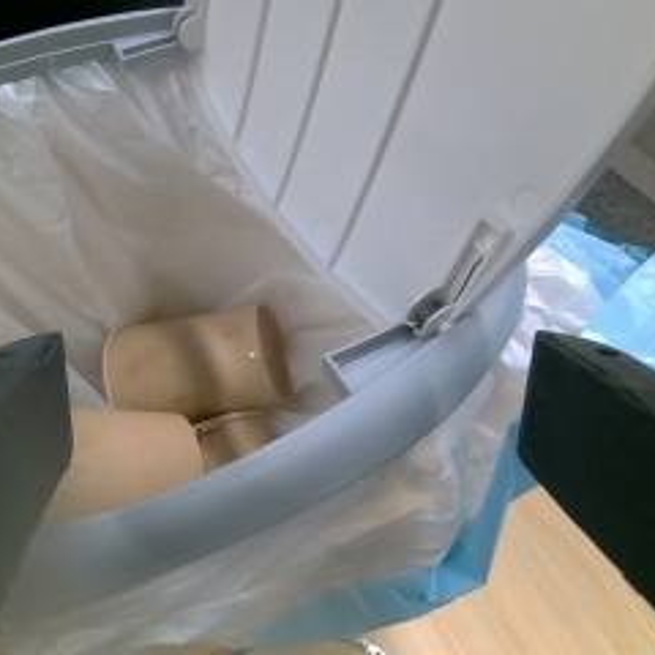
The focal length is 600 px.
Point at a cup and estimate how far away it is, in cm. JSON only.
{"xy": [197, 367], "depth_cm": 29.7}
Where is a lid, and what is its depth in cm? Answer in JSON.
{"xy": [424, 115], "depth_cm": 13.3}
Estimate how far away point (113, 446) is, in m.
0.236
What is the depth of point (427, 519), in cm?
13.6
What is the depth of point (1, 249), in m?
0.246
